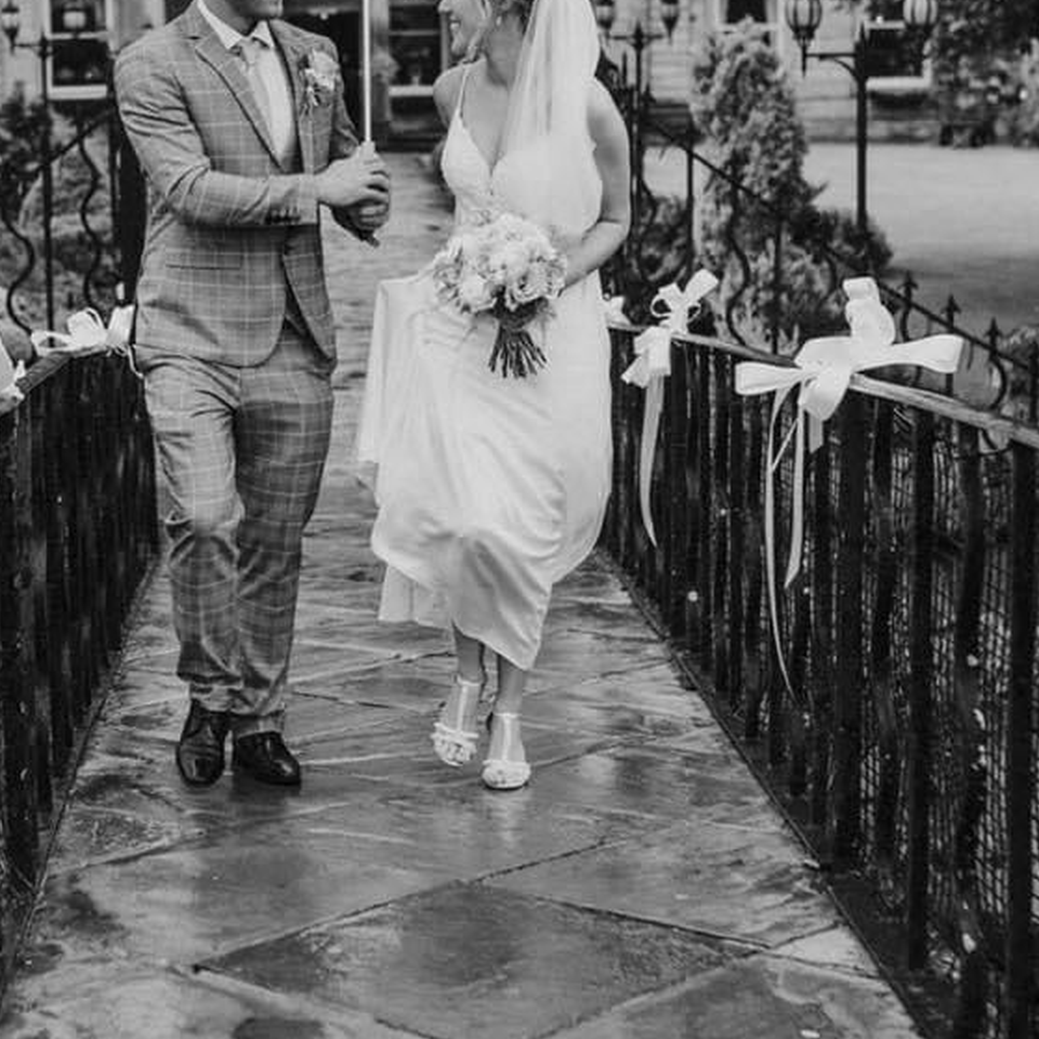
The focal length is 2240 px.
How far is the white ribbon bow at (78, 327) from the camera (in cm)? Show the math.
Edge pixels: (34, 335), (133, 328)
True size ≈ 25.6 cm
Size in the image = sqrt((133 - 34)^2 + (335 - 328)^2) = 99 px
Depth = focal length * true size / size in the image = 2240 * 25.6 / 99 = 579.2 cm
